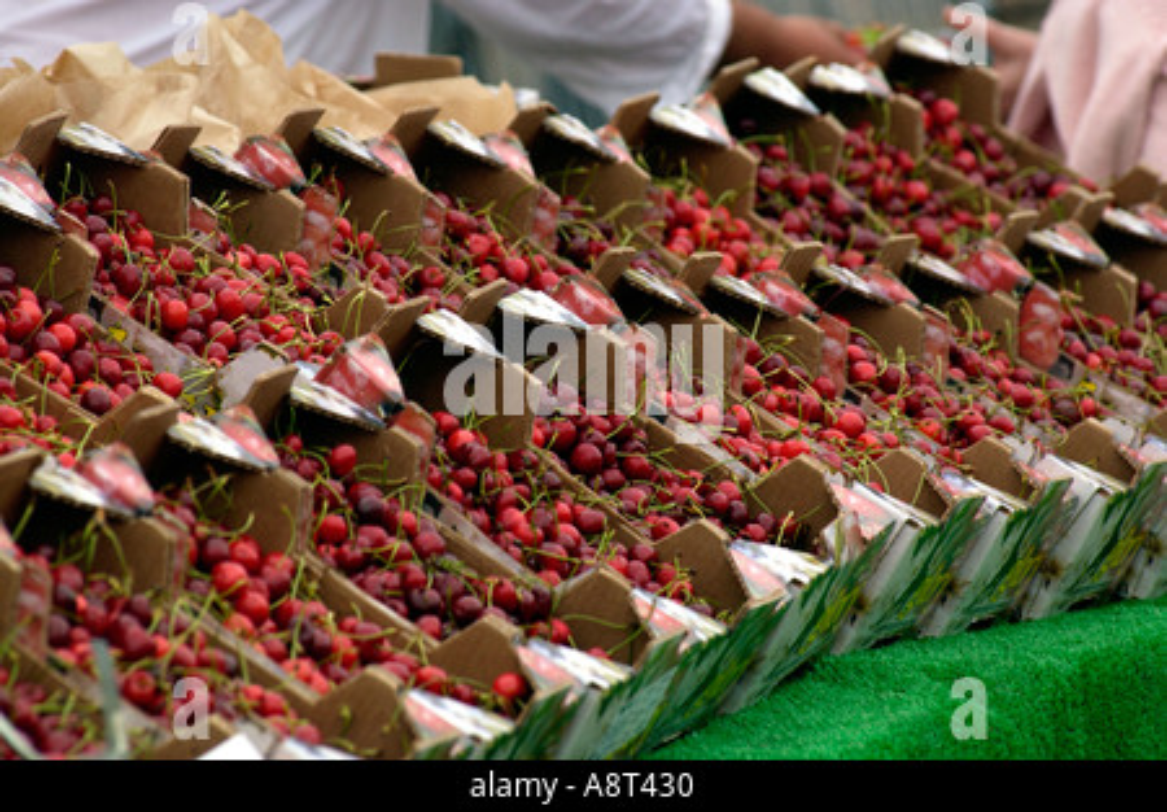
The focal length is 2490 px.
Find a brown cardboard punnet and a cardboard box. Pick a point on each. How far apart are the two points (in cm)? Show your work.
Brown cardboard punnet: pixel (971, 105), depth ≈ 236.3 cm
Cardboard box: pixel (1090, 522), depth ≈ 182.3 cm
Gap across the image ≈ 37.1 cm
Depth gap = 236.3 - 182.3 = 54.0 cm
Distance = sqrt(gap across the image^2 + depth gap^2) = sqrt(37.1^2 + 54.0^2) = 65.5 cm
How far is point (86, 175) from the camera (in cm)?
171.4
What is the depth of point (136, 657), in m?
1.376
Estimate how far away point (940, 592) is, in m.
1.766
